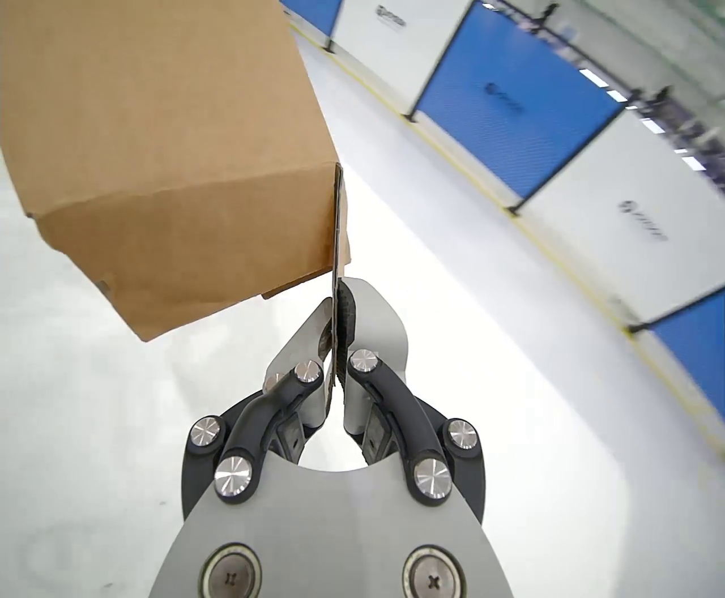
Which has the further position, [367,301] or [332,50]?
[332,50]

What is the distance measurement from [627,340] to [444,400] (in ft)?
9.41

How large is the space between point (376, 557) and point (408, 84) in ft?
11.53

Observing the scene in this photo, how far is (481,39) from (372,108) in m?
1.05

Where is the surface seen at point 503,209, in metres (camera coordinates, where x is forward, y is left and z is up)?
(2.429, -1.429, 0.818)

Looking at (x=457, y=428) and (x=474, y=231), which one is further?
(x=474, y=231)

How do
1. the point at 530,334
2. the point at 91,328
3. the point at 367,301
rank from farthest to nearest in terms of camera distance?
1. the point at 530,334
2. the point at 91,328
3. the point at 367,301

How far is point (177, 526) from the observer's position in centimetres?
18.0

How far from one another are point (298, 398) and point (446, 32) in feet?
11.01

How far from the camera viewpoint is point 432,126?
2654 millimetres

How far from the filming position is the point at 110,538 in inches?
6.45

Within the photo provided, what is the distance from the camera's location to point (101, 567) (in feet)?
0.51

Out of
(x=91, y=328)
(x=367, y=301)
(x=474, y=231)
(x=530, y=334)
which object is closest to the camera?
(x=367, y=301)

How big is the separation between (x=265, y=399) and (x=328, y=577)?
0.144 ft

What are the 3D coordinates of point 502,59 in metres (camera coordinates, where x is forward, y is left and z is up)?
(2.013, -1.253, 1.949)

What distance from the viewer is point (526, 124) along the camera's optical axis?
2091 mm

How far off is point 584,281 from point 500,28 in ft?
7.22

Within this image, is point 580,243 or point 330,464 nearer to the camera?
point 330,464

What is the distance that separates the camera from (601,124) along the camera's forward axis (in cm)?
175.1

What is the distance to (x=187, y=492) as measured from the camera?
6.3cm

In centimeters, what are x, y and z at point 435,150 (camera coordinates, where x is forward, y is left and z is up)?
(255.7, -84.3, 143.3)

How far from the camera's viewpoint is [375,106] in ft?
8.47

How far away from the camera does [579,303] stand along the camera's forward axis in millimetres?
2058
